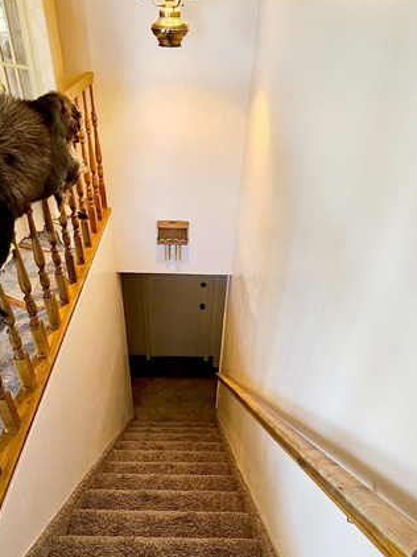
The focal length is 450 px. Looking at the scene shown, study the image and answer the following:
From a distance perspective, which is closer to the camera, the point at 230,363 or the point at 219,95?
the point at 219,95

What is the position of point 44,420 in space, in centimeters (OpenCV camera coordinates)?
(-68, 59, 176)

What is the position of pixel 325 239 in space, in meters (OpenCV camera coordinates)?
(0.36, -0.11, 1.44)

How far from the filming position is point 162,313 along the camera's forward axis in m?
5.54

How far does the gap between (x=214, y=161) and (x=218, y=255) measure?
77cm

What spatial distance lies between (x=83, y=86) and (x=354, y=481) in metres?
2.49

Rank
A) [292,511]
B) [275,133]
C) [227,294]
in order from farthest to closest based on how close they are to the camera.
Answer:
1. [227,294]
2. [275,133]
3. [292,511]

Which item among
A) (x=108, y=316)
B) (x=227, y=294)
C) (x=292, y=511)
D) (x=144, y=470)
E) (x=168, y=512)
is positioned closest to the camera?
(x=292, y=511)

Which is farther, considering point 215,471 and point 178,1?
point 215,471

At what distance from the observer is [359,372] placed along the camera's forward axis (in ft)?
3.56

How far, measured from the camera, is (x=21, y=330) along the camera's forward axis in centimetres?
215

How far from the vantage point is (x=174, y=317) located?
5.57 metres

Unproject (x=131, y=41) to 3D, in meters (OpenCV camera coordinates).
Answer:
(-0.49, -1.44, 3.05)

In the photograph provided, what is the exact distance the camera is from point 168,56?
3.10m

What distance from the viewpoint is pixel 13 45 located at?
2.72m

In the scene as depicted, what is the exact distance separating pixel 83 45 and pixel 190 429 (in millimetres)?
3405

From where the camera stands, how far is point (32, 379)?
1685mm

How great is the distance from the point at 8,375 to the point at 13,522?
614mm

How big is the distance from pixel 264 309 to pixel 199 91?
161 cm

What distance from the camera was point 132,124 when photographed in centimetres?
329

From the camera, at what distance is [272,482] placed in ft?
6.28

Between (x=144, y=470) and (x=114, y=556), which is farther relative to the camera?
(x=144, y=470)

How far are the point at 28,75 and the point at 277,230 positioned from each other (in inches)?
67.7
